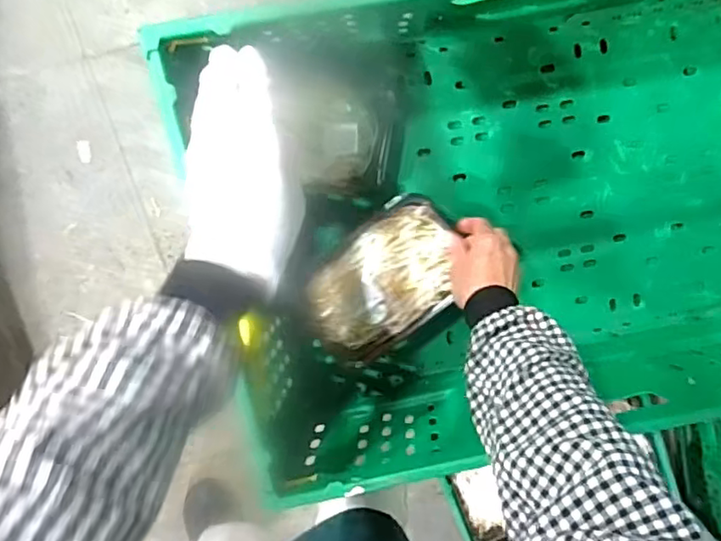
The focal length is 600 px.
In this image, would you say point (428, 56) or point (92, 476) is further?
point (428, 56)

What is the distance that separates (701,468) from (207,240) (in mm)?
1195

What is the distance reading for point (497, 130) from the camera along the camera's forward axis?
0.662 metres

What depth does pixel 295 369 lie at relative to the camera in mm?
699

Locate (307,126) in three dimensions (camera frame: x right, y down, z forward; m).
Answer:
(-0.047, -0.136, 0.570)

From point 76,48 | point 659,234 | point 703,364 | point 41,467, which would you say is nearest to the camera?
point 41,467

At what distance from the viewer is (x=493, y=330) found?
47.8 centimetres

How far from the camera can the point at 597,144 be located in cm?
65.9

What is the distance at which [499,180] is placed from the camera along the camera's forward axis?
67.4 centimetres

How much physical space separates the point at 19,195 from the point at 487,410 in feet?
3.674

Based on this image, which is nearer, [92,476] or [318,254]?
[92,476]

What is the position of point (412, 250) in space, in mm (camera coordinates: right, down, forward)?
(57, -21, 631)

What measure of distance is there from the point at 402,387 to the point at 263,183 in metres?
0.386

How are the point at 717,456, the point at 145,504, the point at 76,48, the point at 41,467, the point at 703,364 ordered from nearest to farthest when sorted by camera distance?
1. the point at 41,467
2. the point at 145,504
3. the point at 703,364
4. the point at 717,456
5. the point at 76,48

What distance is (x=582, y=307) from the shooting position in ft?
2.283

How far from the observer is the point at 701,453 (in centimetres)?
116.7

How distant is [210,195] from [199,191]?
0.010 m

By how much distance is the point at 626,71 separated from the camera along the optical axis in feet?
2.101

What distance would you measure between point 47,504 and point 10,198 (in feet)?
3.675

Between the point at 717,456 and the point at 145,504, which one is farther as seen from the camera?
the point at 717,456

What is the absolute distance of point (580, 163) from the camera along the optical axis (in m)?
0.663

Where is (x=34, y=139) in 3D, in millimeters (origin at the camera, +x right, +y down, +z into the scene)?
(-616, -254, 1242)

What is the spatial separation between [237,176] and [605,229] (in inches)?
18.22
